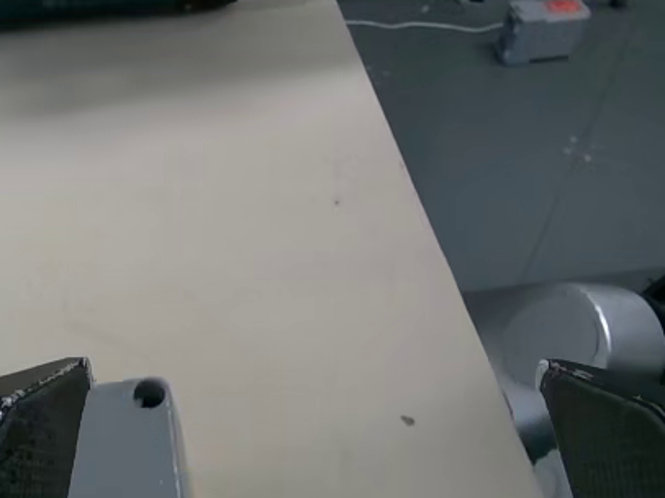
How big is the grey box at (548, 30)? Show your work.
True size ≈ 18.0 cm
Edges: (501, 32), (584, 29)
Size in the image = √((584 − 501)² + (32 − 29)²) = 83 px
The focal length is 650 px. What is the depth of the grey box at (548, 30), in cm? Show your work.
Depth = focal length × true size / size in the image = 650 × 18.0 / 83 = 141.0 cm
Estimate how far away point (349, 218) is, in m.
0.259
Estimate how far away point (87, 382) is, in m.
0.102
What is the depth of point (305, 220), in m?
0.259
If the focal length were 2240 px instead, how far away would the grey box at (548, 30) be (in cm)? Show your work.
Depth = focal length × true size / size in the image = 2240 × 18.0 / 83 = 485.8 cm
